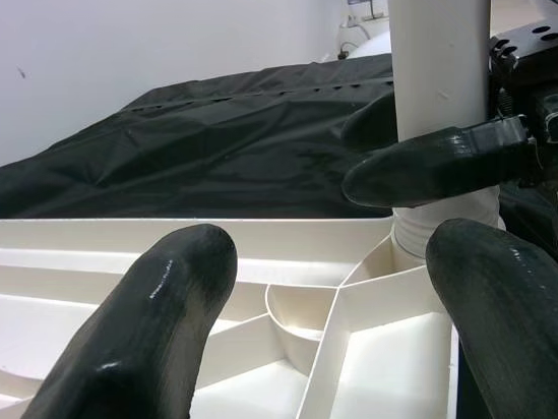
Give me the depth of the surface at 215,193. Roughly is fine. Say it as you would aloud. Thirty-one centimetres
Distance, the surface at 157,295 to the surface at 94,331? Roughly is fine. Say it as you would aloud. One centimetre
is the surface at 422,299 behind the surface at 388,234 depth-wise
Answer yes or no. No
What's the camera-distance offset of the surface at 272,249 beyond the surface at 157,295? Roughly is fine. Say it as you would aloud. Sixteen centimetres
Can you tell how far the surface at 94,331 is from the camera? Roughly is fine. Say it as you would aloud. Six centimetres
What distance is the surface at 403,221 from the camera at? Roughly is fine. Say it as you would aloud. Nineteen centimetres
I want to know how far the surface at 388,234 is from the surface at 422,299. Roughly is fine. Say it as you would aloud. Four centimetres
